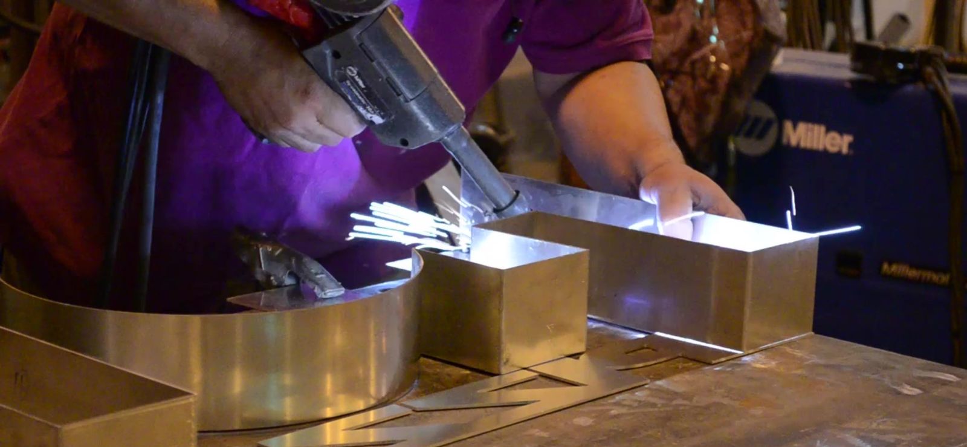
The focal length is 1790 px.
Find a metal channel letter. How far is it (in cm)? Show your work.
Location: (674, 271)
Opposite edges: (465, 198), (810, 309)
Span in the image = sqrt((810 - 465)**2 + (309 - 198)**2) = 362 px
Physical span ~ 35.2 cm
Depth = focal length * physical span / span in the image = 1790 * 35.2 / 362 = 174.1 cm
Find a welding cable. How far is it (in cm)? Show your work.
Location: (125, 161)
Opposite edges: (101, 306), (146, 42)
Span in the image = sqrt((146 - 101)**2 + (306 - 42)**2) = 268 px
Physical span ~ 25.3 cm
Depth = focal length * physical span / span in the image = 1790 * 25.3 / 268 = 169.0 cm
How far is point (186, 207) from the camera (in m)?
1.822
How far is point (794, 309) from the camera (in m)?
1.746
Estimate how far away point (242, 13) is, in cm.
160.0
